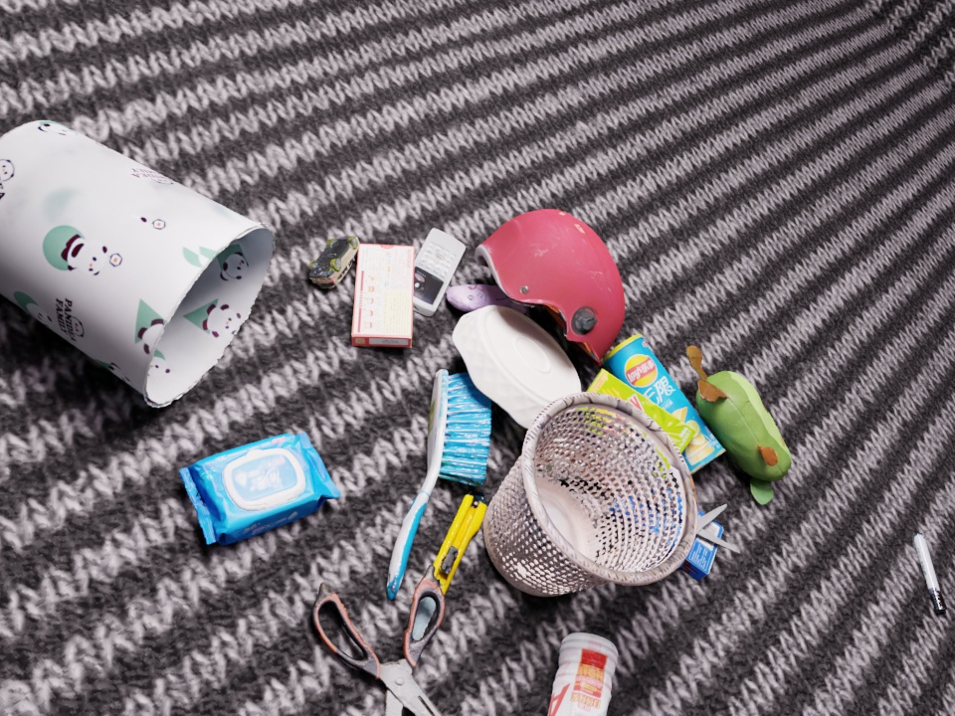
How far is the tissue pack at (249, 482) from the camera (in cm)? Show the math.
Edges: (195, 512), (323, 463)
True size ≈ 14.9 cm
Apparent size = √((323 - 195)² + (512 - 463)²) = 137 px
Focal length ≈ 910 px
Distance = focal length · true size / apparent size = 910 · 14.9 / 137 = 99.0 cm
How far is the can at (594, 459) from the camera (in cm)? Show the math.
Edges: (534, 463), (670, 464)
True size ≈ 18.0 cm
Apparent size = √((670 - 534)² + (464 - 463)²) = 136 px
Distance = focal length · true size / apparent size = 910 · 18.0 / 136 = 120.4 cm
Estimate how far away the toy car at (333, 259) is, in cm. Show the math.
Edges: (353, 236), (316, 286)
True size ≈ 8.4 cm
Apparent size = √((353 - 316)² + (286 - 236)²) = 62 px
Distance = focal length · true size / apparent size = 910 · 8.4 / 62 = 123.3 cm
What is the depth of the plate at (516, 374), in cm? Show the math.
Edges: (464, 314), (535, 417)
True size ≈ 16.7 cm
Apparent size = √((535 - 464)² + (417 - 314)²) = 125 px
Distance = focal length · true size / apparent size = 910 · 16.7 / 125 = 121.6 cm
